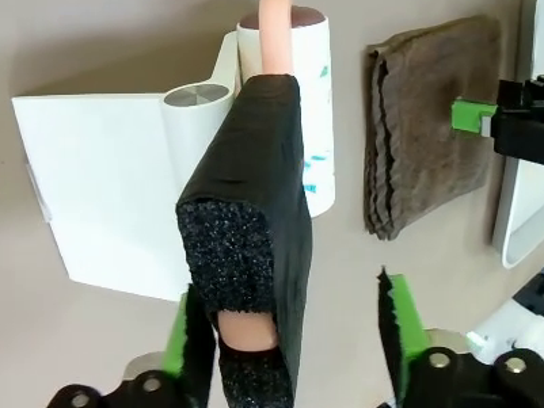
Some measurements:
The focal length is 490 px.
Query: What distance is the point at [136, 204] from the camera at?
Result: ~0.202 m.
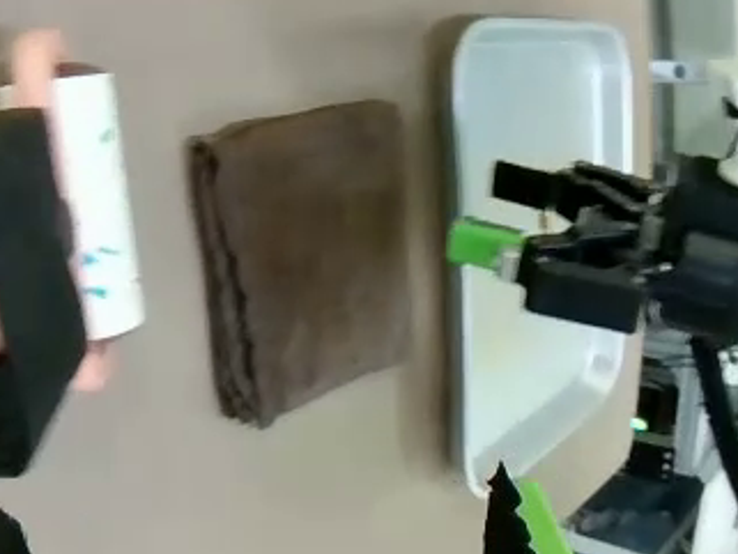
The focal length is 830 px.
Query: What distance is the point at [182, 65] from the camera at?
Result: ~0.388 m.
